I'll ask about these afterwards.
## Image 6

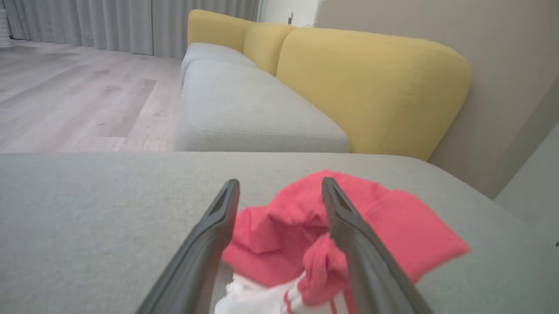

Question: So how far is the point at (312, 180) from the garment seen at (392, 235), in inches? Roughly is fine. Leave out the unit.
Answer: 3

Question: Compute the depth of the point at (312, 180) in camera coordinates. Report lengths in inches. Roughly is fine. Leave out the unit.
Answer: 7

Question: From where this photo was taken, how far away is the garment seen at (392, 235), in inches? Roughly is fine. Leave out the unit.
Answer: 6

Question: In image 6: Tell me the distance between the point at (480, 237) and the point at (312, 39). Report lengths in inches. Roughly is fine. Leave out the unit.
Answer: 45

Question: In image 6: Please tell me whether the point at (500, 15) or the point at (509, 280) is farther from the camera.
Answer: point at (500, 15)

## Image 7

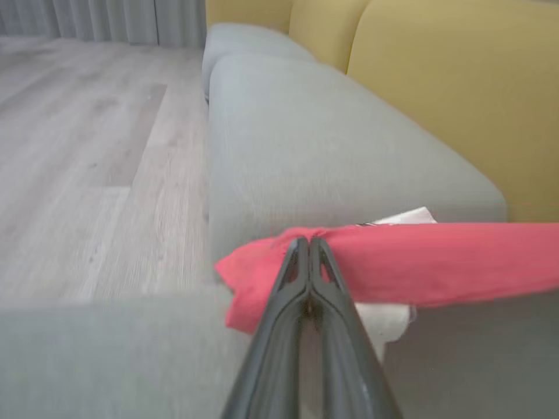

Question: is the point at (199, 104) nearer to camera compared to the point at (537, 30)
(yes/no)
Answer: No.

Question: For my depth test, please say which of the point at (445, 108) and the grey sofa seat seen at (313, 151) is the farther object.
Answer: point at (445, 108)

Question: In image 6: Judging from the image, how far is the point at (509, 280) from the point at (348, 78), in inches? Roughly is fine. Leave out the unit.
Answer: 30

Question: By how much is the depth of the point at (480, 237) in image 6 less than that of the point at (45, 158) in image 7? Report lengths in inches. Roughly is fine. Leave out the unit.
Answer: 30

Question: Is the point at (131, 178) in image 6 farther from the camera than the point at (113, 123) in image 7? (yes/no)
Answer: No.

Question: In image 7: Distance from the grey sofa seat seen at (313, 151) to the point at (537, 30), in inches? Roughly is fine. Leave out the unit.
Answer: 21

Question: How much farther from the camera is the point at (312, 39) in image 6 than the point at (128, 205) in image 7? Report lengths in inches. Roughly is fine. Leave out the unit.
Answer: 8

